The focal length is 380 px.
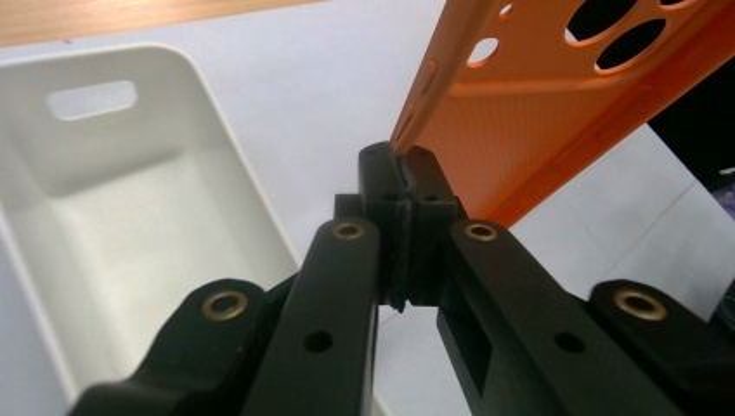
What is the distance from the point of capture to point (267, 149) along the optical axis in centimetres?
29.7

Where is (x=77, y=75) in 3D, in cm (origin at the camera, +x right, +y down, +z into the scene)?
(-14.3, -6.6, 18.5)

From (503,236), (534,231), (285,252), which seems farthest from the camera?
(534,231)

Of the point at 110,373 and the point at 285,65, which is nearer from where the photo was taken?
the point at 110,373

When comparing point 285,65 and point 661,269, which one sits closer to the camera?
point 285,65

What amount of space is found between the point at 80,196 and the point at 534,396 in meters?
0.277

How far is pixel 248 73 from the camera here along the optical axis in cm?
32.1

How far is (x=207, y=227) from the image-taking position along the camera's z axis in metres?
0.253

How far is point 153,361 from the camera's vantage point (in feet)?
0.169

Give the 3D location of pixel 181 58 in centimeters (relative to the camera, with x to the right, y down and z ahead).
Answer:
(-9.9, -8.0, 19.9)

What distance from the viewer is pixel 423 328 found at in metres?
0.283

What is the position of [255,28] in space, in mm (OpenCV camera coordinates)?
(-101, -165, 344)

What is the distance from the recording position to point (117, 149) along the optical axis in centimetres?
23.9

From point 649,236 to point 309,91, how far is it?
1.343ft

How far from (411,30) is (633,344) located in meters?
0.431

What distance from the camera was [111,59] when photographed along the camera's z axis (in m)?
0.188

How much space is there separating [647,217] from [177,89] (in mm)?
501

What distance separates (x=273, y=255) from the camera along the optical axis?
0.673 feet

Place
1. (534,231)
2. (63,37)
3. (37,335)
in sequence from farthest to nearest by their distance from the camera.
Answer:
1. (534,231)
2. (63,37)
3. (37,335)

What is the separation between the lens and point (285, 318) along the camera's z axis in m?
0.057

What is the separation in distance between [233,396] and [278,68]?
0.326 metres

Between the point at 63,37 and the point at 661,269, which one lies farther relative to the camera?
the point at 661,269
